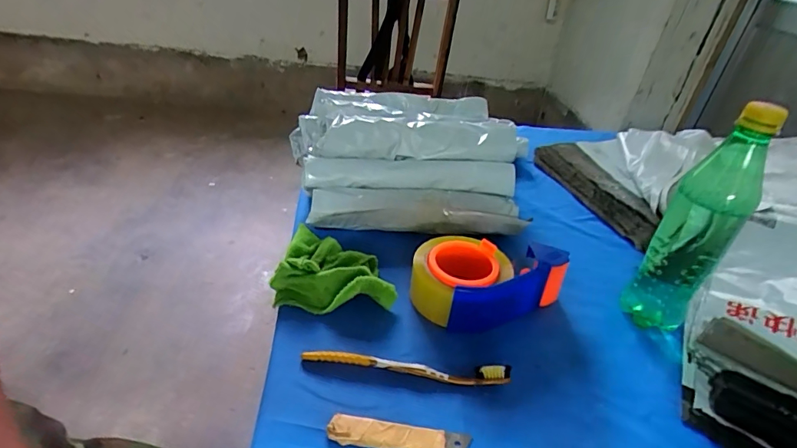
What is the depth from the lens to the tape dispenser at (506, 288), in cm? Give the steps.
Edge pixels: (410, 279), (559, 293)
Actual span across the view ≈ 15.6 cm
Span in pixels = √((559 - 410)² + (293 - 279)²) = 150 px
Focal length ≈ 450 px
Depth = focal length · actual span / span in pixels = 450 · 15.6 / 150 = 46.8 cm
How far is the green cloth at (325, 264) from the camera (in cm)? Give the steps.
Edge pixels: (269, 286), (395, 286)
Actual span across the view ≈ 13.7 cm
Span in pixels = 395 - 269 = 126 px
Depth = focal length · actual span / span in pixels = 450 · 13.7 / 126 = 48.9 cm
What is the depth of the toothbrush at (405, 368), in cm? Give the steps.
Edge pixels: (302, 360), (509, 377)
Actual span across the view ≈ 18.5 cm
Span in pixels = √((509 - 302)² + (377 - 360)²) = 208 px
Depth = focal length · actual span / span in pixels = 450 · 18.5 / 208 = 40.0 cm
